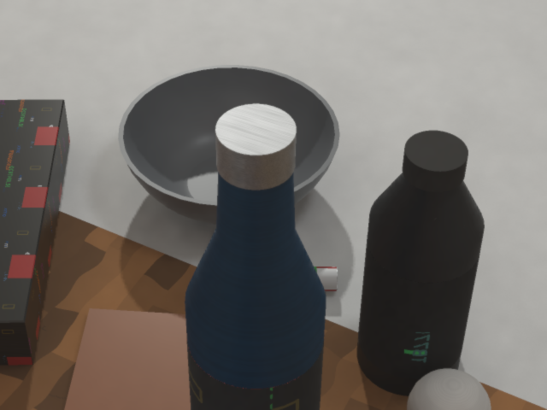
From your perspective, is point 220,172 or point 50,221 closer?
point 220,172

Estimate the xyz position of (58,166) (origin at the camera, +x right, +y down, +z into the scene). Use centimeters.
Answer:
(-13.5, -2.4, 73.9)

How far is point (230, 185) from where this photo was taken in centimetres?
44.2

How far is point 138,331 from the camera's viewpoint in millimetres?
660

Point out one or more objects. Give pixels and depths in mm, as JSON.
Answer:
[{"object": "bottle", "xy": [420, 266], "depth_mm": 568}]

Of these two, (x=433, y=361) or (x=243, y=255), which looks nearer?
(x=243, y=255)

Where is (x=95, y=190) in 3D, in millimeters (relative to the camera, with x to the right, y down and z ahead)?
(-114, -10, 755)

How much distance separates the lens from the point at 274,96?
0.775 m

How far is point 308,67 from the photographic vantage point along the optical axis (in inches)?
33.64

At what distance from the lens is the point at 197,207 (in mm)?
683

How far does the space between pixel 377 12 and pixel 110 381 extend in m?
0.402

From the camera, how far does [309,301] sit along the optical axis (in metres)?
0.483

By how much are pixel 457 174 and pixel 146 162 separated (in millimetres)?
256

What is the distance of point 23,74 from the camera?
84.4cm

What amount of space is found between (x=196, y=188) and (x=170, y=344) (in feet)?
0.432

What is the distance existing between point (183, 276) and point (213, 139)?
0.119m

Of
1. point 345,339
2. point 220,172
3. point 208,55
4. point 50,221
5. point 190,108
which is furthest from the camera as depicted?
point 208,55

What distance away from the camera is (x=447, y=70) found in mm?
853
